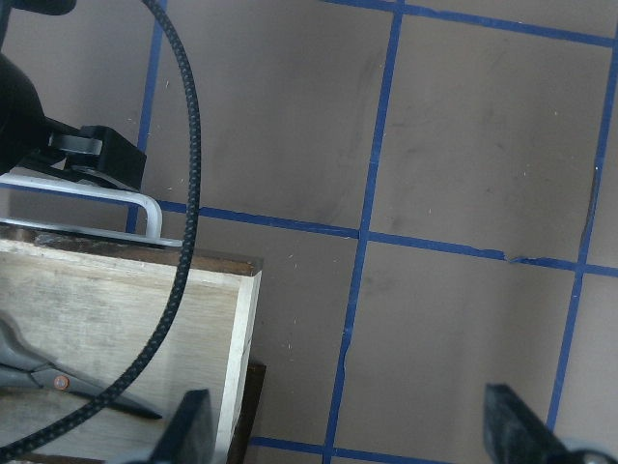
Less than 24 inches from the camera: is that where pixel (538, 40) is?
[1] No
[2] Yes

2

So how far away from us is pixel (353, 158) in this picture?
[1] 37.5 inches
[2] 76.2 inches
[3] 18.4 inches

3

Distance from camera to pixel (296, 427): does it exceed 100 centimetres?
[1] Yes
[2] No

2

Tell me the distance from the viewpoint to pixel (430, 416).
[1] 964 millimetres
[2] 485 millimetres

2

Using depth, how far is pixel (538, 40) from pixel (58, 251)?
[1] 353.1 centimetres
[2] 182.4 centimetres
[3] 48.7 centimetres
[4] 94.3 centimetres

3

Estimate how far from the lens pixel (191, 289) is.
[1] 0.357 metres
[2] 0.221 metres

1

